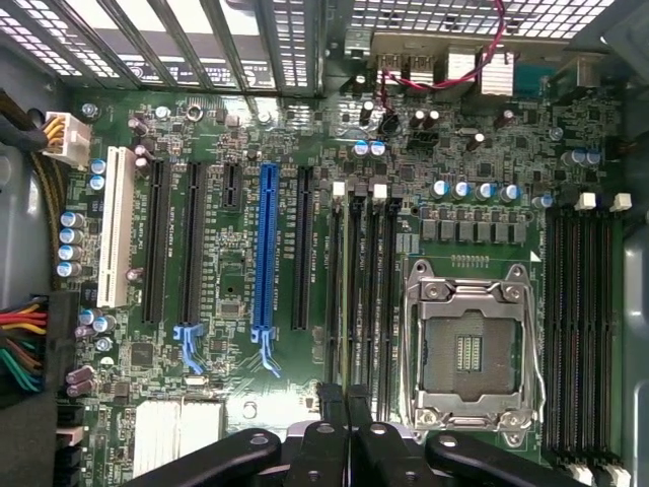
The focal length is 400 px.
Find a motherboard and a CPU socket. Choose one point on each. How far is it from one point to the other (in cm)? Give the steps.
Motherboard: pixel (420, 249), depth ≈ 22.5 cm
CPU socket: pixel (470, 369), depth ≈ 22.0 cm
Difference across the image ≈ 7.2 cm
Depth difference = 22.5 - 22.0 = 0.5 cm
Straight-line distance = sqrt(difference across the image^2 + depth difference^2) = sqrt(7.2^2 + 0.5^2) = 7.2 cm
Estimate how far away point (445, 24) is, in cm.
18.7
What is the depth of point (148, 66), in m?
0.202
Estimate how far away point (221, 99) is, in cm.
22.7
